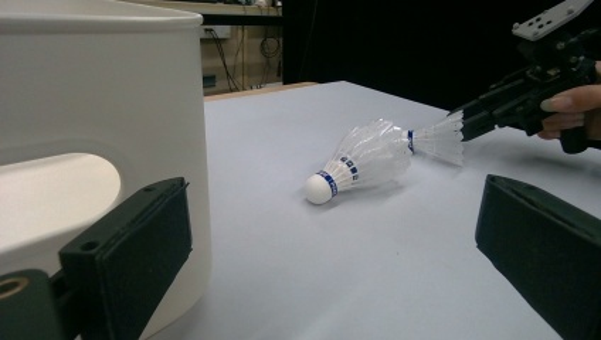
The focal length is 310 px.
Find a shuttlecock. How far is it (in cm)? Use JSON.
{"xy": [370, 159], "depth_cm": 28.4}
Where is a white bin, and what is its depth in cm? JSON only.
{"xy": [101, 72], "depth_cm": 8.8}
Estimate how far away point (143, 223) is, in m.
0.065
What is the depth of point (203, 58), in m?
1.502
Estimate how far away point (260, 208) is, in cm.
26.2
